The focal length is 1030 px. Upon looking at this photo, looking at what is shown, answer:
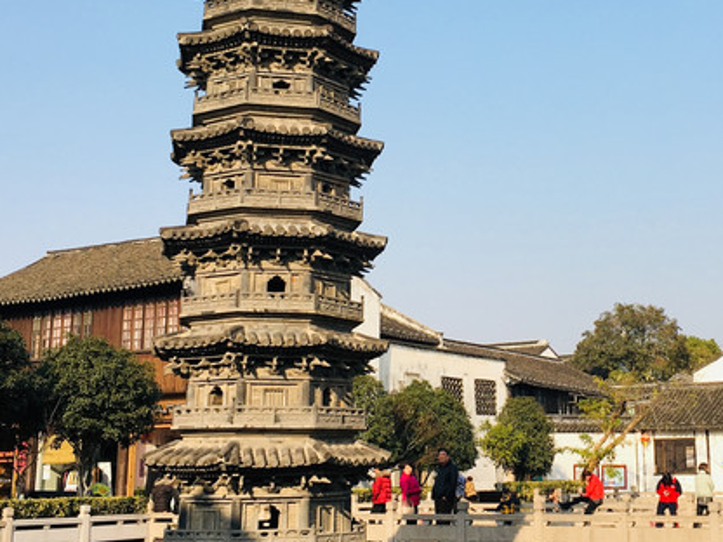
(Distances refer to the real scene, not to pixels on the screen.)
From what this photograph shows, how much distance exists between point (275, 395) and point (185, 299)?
2355mm

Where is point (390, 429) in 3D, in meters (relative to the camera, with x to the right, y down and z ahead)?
(1.12, 5.93, 39.03)

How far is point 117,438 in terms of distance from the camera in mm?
35565

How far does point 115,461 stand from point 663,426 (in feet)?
79.9

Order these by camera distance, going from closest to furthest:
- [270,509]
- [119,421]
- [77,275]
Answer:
[270,509]
[119,421]
[77,275]

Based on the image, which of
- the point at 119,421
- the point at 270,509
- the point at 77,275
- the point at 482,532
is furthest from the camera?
the point at 77,275

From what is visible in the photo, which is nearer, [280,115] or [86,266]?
[280,115]

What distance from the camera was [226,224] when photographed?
16573mm

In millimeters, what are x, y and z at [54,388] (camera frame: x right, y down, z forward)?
(-9783, 3738, 34875)

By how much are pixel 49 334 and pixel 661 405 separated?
28022mm

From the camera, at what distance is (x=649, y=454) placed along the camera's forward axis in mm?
48861

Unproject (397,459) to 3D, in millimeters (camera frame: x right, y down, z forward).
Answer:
(1413, 7204, 39972)

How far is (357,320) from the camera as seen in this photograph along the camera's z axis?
17367mm

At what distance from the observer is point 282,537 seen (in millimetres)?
15501

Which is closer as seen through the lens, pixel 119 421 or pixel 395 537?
pixel 395 537

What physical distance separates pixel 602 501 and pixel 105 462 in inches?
822

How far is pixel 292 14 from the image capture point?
58.2 ft

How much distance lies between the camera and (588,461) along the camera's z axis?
3972 cm

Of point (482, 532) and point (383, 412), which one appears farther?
point (383, 412)

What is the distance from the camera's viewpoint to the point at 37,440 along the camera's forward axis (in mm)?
40102

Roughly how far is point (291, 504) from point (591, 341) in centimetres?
6298

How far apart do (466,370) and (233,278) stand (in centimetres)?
3351

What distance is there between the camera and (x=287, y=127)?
17.1 metres
